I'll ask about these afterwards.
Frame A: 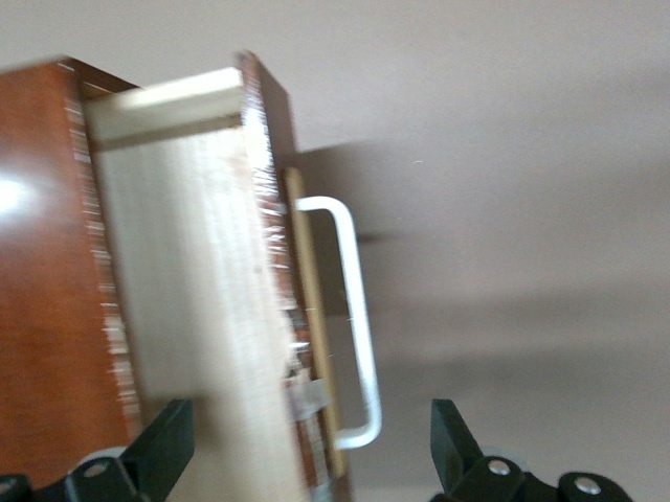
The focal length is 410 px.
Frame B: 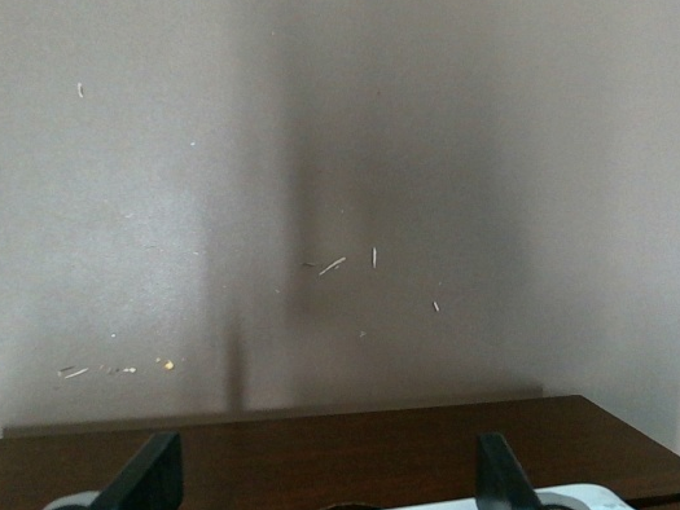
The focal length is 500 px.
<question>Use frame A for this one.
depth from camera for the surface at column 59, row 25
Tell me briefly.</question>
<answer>The surface at column 59, row 25 sits about 43 centimeters away.</answer>
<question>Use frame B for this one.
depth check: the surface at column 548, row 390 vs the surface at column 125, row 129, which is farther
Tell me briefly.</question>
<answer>The surface at column 548, row 390 is farther.</answer>
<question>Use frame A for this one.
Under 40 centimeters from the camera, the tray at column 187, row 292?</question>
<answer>Yep</answer>
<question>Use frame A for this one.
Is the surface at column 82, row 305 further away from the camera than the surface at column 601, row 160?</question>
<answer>Nope</answer>
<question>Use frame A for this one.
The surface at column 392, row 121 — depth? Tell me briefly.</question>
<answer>That's 38 centimeters.</answer>
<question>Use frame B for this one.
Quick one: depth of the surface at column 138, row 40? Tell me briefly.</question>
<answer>It's about 25 centimeters away.</answer>
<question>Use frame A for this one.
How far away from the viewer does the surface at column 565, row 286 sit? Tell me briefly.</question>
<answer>About 37 centimeters.</answer>
